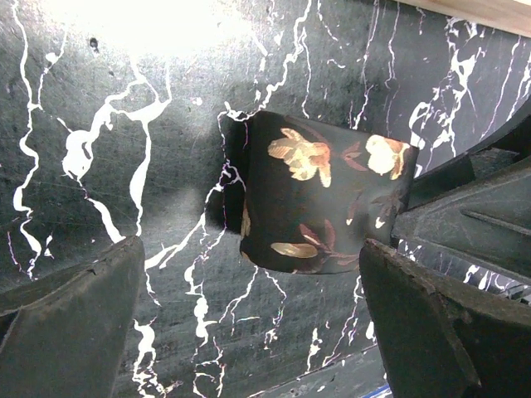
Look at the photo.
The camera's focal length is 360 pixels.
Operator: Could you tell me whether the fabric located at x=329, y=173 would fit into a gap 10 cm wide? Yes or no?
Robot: yes
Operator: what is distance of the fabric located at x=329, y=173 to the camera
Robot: 15.5 cm
